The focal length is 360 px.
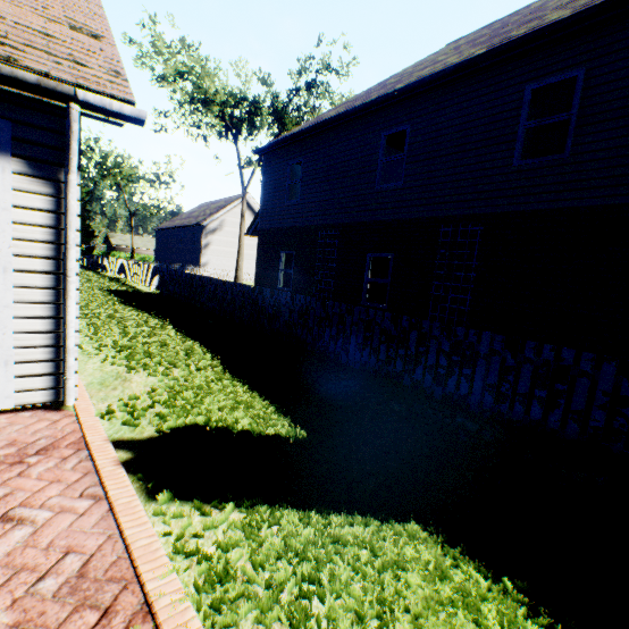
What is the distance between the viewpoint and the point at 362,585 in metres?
2.25

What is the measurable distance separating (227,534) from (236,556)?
16 cm

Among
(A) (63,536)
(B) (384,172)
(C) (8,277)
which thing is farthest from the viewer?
(B) (384,172)

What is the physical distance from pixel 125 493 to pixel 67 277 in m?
2.51

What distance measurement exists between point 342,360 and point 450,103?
22.7ft

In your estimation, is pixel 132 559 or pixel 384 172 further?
pixel 384 172

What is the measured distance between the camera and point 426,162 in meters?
9.67

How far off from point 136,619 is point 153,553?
39 cm

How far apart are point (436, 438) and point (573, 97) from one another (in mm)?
7183

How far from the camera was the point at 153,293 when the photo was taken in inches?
725

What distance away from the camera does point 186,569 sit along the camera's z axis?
226 cm

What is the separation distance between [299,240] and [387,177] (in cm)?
409

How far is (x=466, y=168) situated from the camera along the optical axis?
8.80 metres

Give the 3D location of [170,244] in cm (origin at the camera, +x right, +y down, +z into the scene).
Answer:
(-2001, -969, 5034)

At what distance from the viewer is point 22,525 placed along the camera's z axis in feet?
8.12

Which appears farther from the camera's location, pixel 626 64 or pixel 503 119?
pixel 503 119

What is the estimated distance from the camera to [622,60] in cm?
655

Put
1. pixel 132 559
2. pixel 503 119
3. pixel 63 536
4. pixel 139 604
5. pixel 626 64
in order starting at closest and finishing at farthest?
pixel 139 604 → pixel 132 559 → pixel 63 536 → pixel 626 64 → pixel 503 119

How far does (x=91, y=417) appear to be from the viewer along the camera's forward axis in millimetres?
4032

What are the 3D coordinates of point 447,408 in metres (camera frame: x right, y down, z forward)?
(1.97, 1.39, 5.38)

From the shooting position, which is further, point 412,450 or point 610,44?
point 610,44

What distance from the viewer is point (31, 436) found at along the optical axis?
3.60 meters

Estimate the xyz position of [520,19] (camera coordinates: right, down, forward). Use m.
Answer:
(5.67, -8.12, 10.32)
